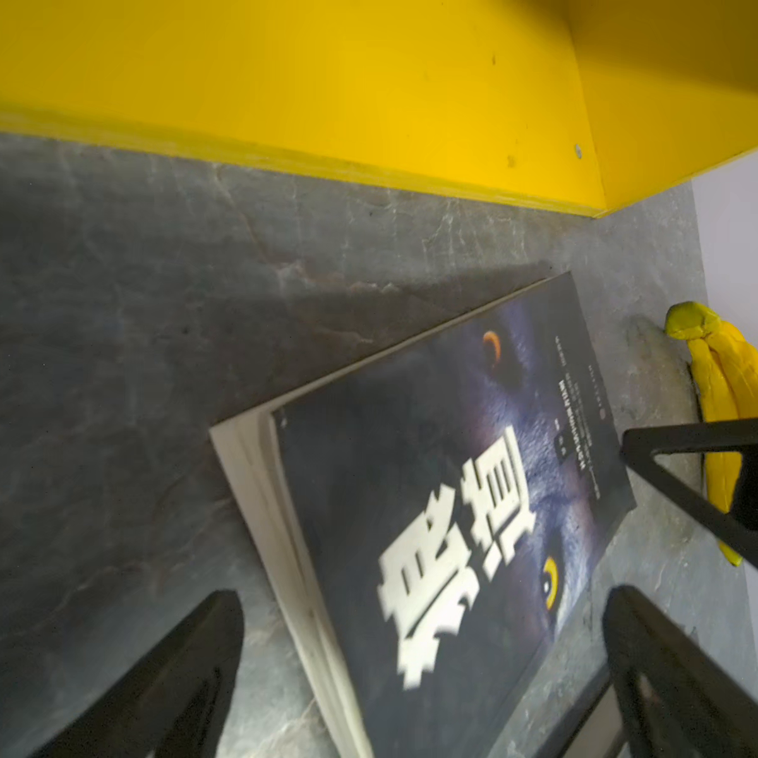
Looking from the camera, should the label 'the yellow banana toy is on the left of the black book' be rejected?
Yes
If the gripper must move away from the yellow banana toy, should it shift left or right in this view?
Left
